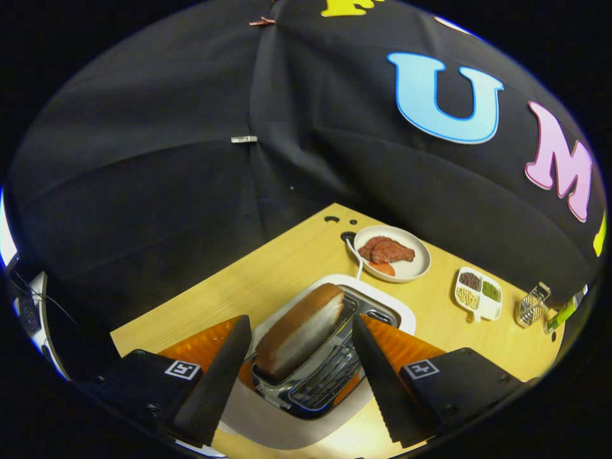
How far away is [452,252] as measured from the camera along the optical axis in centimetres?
57.5

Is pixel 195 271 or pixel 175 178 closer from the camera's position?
pixel 175 178

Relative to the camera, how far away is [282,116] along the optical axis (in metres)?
0.71

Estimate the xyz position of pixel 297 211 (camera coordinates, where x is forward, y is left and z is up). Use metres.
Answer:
(0.948, 0.039, 0.095)

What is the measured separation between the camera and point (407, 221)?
64.8 centimetres

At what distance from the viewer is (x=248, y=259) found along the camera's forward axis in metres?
0.48

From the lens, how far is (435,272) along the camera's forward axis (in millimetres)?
471

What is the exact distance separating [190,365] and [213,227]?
82.7cm

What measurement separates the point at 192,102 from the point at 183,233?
0.56 meters

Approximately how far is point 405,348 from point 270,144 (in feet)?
2.83

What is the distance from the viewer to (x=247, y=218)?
3.042 ft

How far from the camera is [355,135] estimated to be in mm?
616

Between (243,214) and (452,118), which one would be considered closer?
(452,118)

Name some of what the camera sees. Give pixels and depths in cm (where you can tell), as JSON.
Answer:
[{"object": "white plate", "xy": [418, 264], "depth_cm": 48.6}, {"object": "white cord", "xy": [353, 252]}, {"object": "little wire holder", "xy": [533, 305]}, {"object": "light wooden table", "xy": [275, 268], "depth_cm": 46.4}, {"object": "white toaster", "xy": [332, 375], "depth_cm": 13.1}]

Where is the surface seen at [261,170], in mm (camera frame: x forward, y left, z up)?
(850, 189, 291)

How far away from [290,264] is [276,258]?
4.2 centimetres

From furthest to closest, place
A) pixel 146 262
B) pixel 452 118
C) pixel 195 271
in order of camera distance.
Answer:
1. pixel 195 271
2. pixel 146 262
3. pixel 452 118

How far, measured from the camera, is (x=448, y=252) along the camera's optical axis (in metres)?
0.58
